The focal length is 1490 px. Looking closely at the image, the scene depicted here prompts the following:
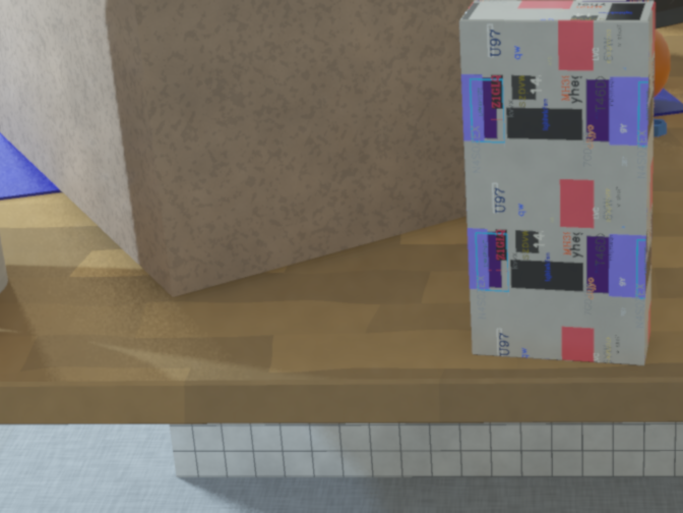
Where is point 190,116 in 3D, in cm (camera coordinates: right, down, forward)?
(-8.7, -8.1, 86.7)

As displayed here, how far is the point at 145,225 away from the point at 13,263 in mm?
112

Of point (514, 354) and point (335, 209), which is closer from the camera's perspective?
point (514, 354)

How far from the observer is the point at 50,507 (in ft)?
6.41

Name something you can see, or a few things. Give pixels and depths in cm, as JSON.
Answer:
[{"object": "box", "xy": [559, 177], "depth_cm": 75.6}]

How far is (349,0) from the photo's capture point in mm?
890

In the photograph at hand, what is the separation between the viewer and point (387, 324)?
0.85m

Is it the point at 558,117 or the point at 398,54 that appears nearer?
the point at 558,117

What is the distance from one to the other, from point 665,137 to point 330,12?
0.33m

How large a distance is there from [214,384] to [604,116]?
0.25 metres

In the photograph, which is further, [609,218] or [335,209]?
[335,209]

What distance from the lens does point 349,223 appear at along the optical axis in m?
0.94

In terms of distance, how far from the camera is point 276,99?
0.89 meters

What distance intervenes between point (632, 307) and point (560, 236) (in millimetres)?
54

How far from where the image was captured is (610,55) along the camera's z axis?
72.3 cm

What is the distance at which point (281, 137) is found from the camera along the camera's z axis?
0.90 metres

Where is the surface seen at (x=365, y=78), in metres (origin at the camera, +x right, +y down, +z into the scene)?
(0.015, -0.108, 0.913)

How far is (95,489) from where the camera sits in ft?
6.51
